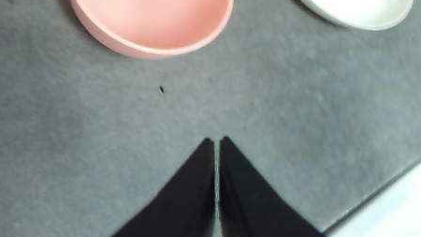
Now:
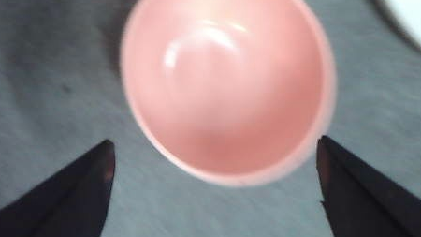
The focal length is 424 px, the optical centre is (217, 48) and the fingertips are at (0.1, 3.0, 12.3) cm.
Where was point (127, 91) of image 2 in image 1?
out of view
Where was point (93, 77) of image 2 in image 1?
out of view
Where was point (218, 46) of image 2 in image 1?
out of view
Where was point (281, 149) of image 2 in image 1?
[190, 42]
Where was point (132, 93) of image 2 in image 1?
out of view
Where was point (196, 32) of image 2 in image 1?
out of view
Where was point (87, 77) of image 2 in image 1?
out of view
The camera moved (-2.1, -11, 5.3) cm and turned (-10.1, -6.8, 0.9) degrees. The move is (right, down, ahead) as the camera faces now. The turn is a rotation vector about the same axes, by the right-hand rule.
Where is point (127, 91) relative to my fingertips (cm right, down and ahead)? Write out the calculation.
Same point in image 1: out of view, so can't triangulate
Depth by eye ≈ 21.6 cm
Right of the camera = (x - centre x) * depth / focal length = (127 - 217) * 21.6 / 424 = -4.6 cm
Down from the camera = (y - centre y) * depth / focal length = (91 - 48) * 21.6 / 424 = 2.2 cm
From the fingertips = (right, down, depth) - fingertips = (-4.6, 2.2, 21.6) - (0.1, 3.0, 12.3) = (-4.7, -0.8, 9.3) cm
Between the fingers? no
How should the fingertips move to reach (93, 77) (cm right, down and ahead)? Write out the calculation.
Same point in image 1: out of view, so can't triangulate
Depth by eye ≈ 26.3 cm
Right of the camera = (x - centre x) * depth / focal length = (93 - 217) * 26.3 / 424 = -7.7 cm
Down from the camera = (y - centre y) * depth / focal length = (77 - 48) * 26.3 / 424 = 1.8 cm
From the fingertips = (right, down, depth) - fingertips = (-7.7, 1.8, 26.3) - (0.1, 3.0, 12.3) = (-7.8, -1.2, 14.0) cm
Between the fingers? no
